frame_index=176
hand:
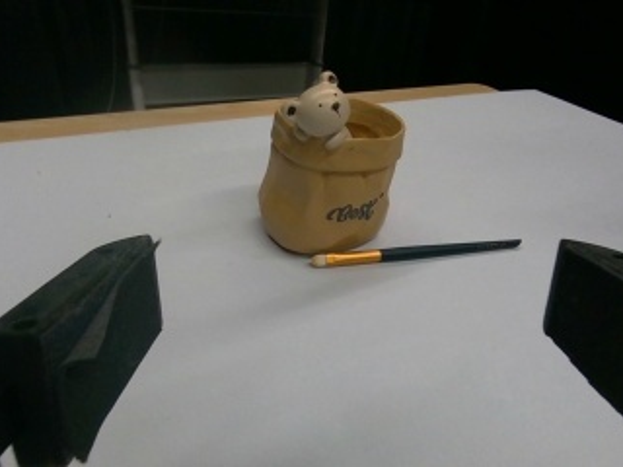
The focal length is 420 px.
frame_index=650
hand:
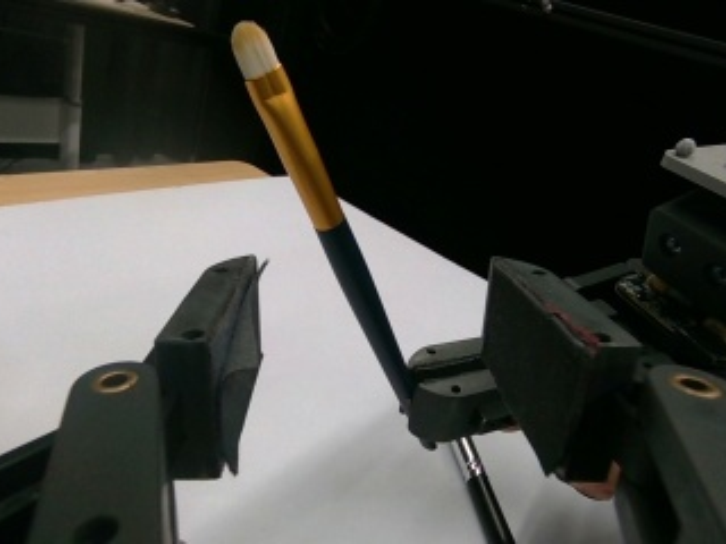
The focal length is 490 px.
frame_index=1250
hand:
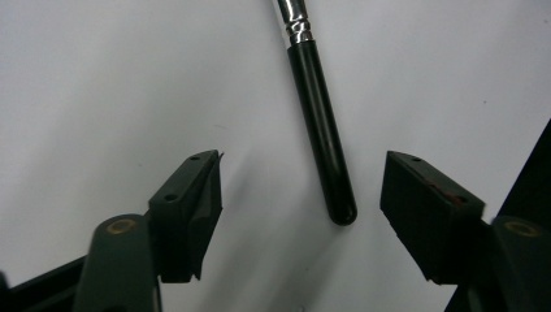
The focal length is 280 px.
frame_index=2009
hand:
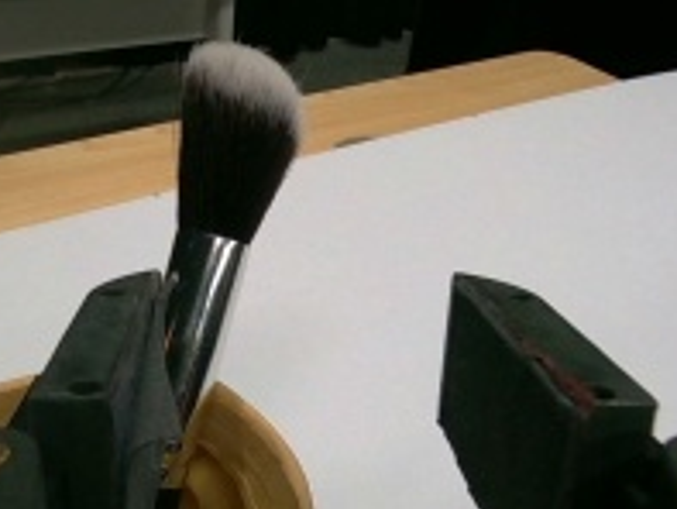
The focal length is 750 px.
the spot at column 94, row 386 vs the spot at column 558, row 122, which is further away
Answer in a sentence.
My answer is the spot at column 558, row 122.

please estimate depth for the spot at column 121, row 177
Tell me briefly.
About 37.4 cm.

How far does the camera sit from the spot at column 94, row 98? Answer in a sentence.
The depth is 200.4 cm.

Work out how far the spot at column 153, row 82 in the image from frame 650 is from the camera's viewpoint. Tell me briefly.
194.5 cm, roughly.

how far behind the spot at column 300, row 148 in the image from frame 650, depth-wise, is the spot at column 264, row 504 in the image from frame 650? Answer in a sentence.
I'd say 12.6 cm.

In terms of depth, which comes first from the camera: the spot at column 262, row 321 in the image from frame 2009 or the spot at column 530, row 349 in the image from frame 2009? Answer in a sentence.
It looks like the spot at column 530, row 349 in the image from frame 2009 is nearer.

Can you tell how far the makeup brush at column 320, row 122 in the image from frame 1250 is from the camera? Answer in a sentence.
The makeup brush at column 320, row 122 in the image from frame 1250 sits about 11.1 cm away.

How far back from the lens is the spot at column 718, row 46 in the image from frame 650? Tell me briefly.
Maybe 95.4 cm.

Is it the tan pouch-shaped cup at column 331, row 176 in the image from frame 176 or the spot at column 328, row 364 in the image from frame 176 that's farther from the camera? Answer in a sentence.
The tan pouch-shaped cup at column 331, row 176 in the image from frame 176 is more distant.

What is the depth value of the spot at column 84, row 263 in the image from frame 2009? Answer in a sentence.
I'd say 28.5 cm.

